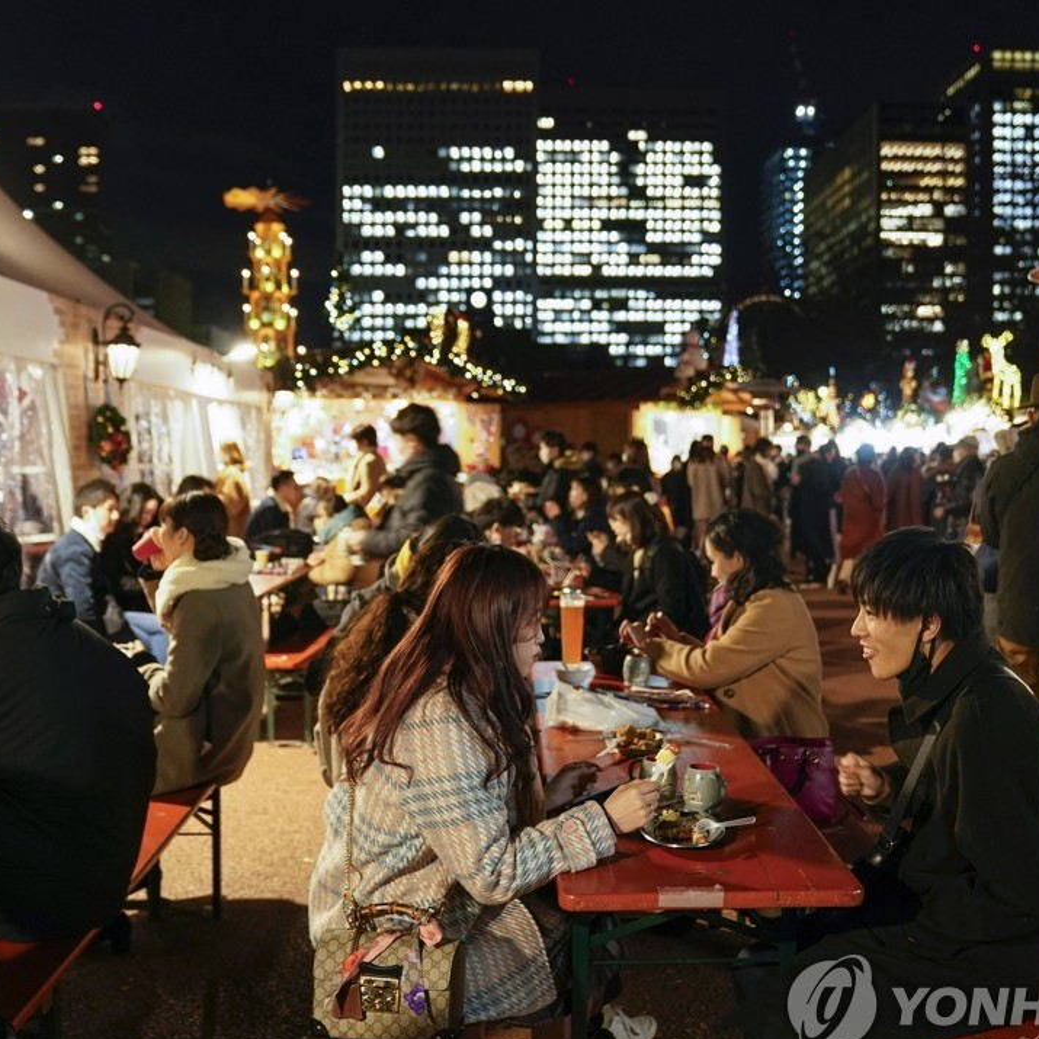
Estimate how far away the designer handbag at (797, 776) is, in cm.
358.6
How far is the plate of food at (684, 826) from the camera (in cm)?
273.4
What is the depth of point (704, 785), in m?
2.90
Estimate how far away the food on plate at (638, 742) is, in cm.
355.6
